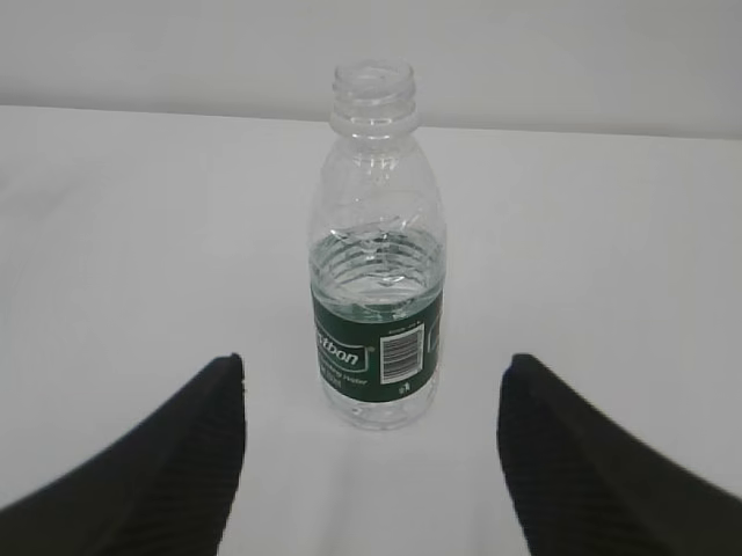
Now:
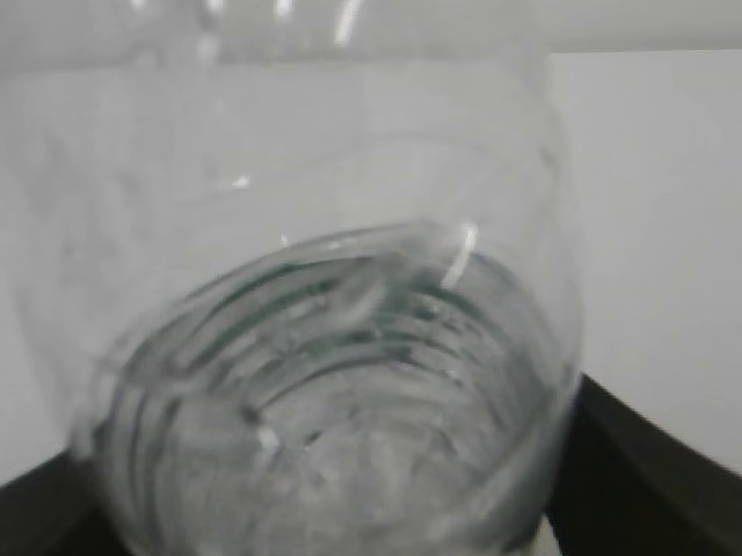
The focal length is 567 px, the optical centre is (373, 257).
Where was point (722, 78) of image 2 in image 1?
[597, 153]
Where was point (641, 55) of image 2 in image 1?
[551, 133]
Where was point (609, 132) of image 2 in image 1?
[519, 183]
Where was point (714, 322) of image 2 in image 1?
[552, 288]
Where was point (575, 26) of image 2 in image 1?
[510, 110]
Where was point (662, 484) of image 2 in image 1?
on the gripper
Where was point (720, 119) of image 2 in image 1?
[587, 180]
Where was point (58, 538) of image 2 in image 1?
on the gripper
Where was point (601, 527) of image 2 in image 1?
on the gripper
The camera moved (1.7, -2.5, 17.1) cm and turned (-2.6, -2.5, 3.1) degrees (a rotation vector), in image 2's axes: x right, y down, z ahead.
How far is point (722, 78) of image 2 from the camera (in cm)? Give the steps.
Match in image 1: (597, 153)
Lens distortion: small
Corrected for the turn = (597, 153) rotated by (2.6, 2.5, -3.1) degrees = (622, 111)
Parallax in x = 622 − 722 = -100 px
Pixels from centre = 622 − 373 = 249 px
Depth = (focal length × move right − pixels from centre × move ahead) ÷ parallax = (567 × 1.7 − 249 × 17.1) ÷ (-100) = (963.9 − 4257.9) ÷ (-100) = -3294 ÷ (-100) = 32.9 cm
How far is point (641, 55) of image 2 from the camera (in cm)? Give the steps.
Match in image 1: (551, 133)
Lens distortion: small
Corrected for the turn = (551, 133) rotated by (2.6, 2.5, -3.1) degrees = (573, 93)
Parallax in x = 573 − 641 = -68 px
Pixels from centre = 573 − 373 = 200 px
Depth = (focal length × move right − pixels from centre × move ahead) ÷ parallax = (567 × 1.7 − 200 × 17.1) ÷ (-68) = (963.9 − 3420) ÷ (-68) = -2456.1 ÷ (-68) = 36.1 cm
